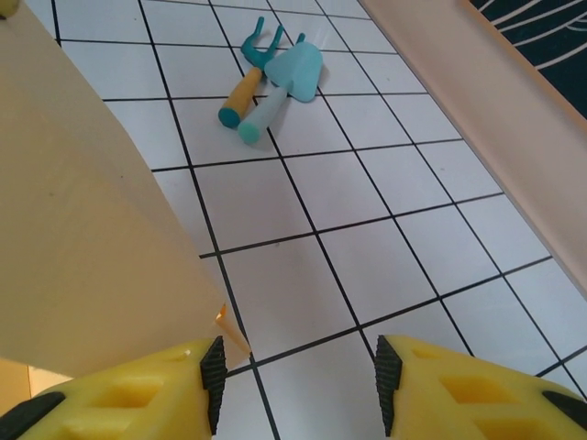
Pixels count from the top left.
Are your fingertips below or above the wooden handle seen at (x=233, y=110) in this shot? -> Below.
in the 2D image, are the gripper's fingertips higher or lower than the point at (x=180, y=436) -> Higher.
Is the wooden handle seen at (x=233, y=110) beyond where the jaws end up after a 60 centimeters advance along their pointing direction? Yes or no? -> No.
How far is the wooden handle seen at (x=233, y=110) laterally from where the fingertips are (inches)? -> 2.7 inches left.
